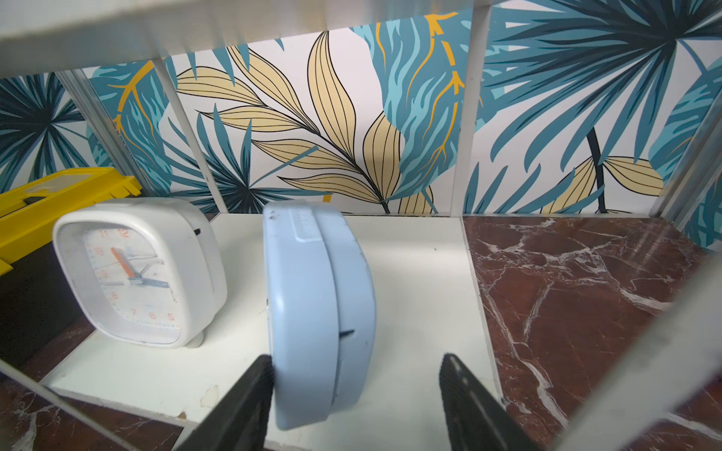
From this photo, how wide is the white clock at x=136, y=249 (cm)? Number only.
10

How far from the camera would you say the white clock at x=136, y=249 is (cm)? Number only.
16

